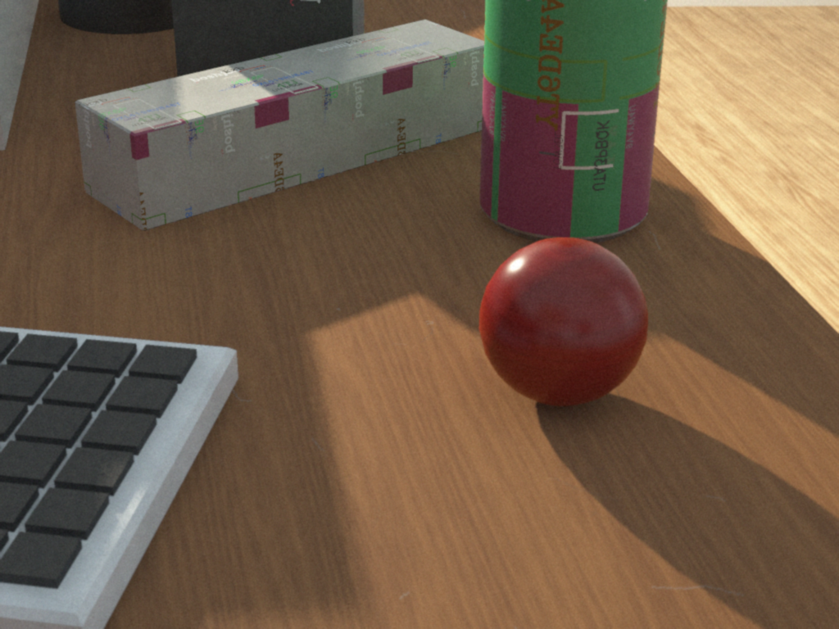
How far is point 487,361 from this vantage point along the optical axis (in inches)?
18.18

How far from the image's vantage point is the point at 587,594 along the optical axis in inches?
14.17

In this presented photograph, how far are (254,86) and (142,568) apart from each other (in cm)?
25.9

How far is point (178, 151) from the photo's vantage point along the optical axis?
542mm

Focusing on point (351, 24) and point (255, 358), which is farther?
point (351, 24)

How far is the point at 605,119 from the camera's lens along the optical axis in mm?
513

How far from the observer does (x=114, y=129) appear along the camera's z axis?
0.538 m

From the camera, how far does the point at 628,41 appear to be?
501mm

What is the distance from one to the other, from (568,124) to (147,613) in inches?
9.66

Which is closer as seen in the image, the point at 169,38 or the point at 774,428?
the point at 774,428

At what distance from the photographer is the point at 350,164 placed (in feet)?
1.966

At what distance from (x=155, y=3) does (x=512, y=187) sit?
310mm

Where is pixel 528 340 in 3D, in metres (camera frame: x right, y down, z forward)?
(0.031, 0.007, 0.411)

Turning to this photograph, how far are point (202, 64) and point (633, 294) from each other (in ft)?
0.977

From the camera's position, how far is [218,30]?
63.7 centimetres

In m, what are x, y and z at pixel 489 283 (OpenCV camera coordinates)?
(0.021, -0.009, 0.430)

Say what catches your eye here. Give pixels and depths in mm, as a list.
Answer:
- box (278,121): 567 mm

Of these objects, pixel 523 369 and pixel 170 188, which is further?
pixel 170 188
